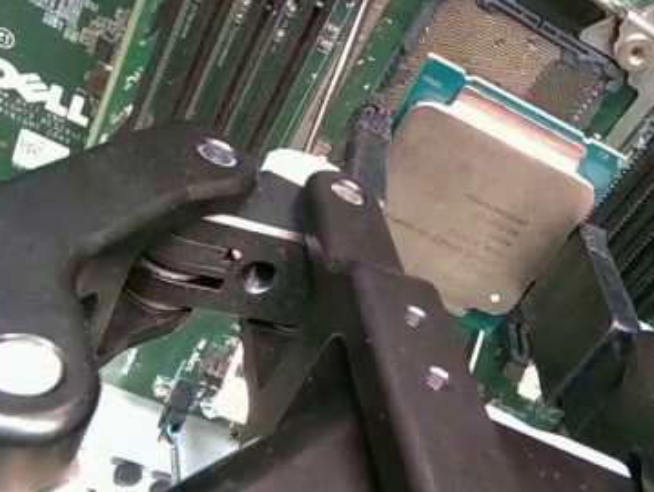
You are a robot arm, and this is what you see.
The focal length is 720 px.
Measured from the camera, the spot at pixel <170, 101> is 186 mm away.
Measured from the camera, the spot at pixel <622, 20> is 161 mm away.
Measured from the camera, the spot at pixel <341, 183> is 115 mm away.
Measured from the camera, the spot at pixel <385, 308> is 85 mm away.
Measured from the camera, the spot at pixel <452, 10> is 167 mm away.
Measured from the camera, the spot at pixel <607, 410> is 112 mm away.
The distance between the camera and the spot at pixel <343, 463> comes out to 71 mm.
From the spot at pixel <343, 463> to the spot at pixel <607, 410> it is 61 mm.
